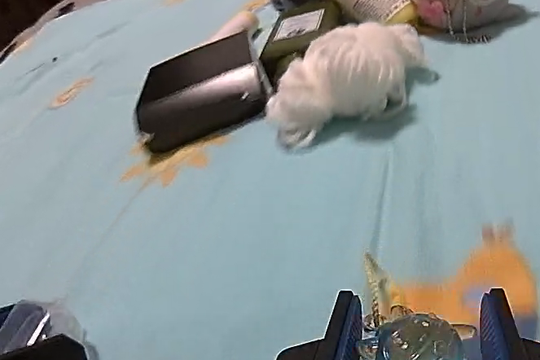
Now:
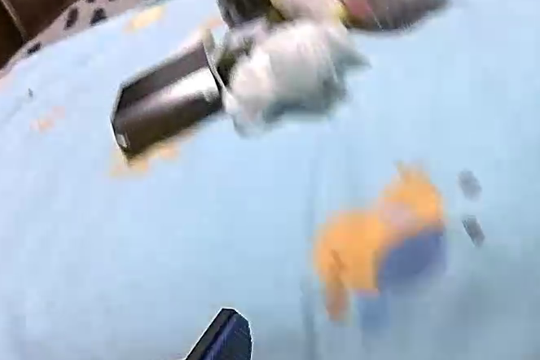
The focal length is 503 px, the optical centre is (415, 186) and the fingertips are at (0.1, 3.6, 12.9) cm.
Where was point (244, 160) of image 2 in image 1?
[288, 181]
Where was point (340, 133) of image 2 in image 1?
[406, 165]
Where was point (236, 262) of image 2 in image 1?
[277, 311]
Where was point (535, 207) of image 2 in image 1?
out of view
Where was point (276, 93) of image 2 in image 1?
[330, 102]
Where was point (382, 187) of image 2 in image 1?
[463, 251]
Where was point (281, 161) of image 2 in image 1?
[333, 191]
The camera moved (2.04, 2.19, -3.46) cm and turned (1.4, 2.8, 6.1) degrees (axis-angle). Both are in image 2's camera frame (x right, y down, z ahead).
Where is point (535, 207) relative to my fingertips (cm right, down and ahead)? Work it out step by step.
Match in image 1: out of view, so can't triangulate
Estimated depth ~ 16.5 cm
Right of the camera = (x - centre x) * depth / focal length = (535 - 415) * 16.5 / 503 = 3.9 cm
Down from the camera = (y - centre y) * depth / focal length = (207 - 186) * 16.5 / 503 = 0.7 cm
From the fingertips = (right, down, depth) - fingertips = (3.9, 0.7, 16.5) - (0.1, 3.6, 12.9) = (3.8, -2.9, 3.6) cm
Between the fingers? no
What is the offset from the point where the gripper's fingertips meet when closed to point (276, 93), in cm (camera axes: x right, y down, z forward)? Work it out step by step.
Match in image 1: (330, 102)
Lens distortion: too large to triangulate
Estimated depth ~ 23.4 cm
Right of the camera ~ -6.7 cm
Down from the camera ~ -4.5 cm
From the fingertips = (right, down, depth) - fingertips = (-6.7, -4.5, 23.4) - (0.1, 3.6, 12.9) = (-6.8, -8.1, 10.5) cm
Between the fingers? no
